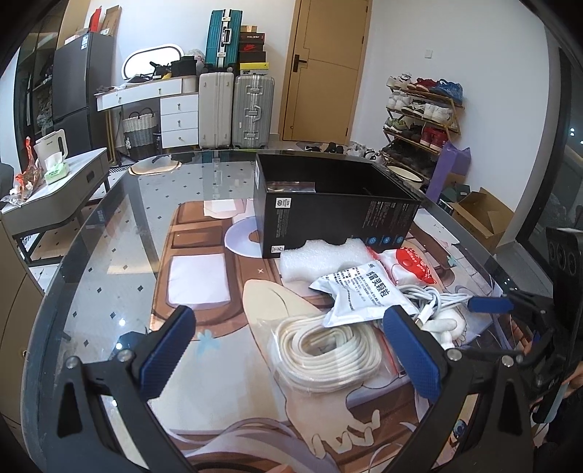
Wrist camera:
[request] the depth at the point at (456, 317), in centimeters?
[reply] About 15.9 cm from the camera.
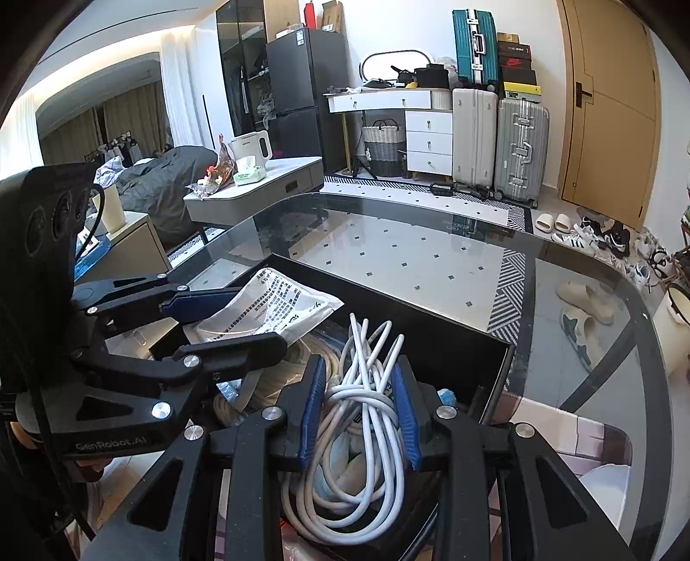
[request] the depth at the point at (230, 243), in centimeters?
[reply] About 39.9 cm from the camera.
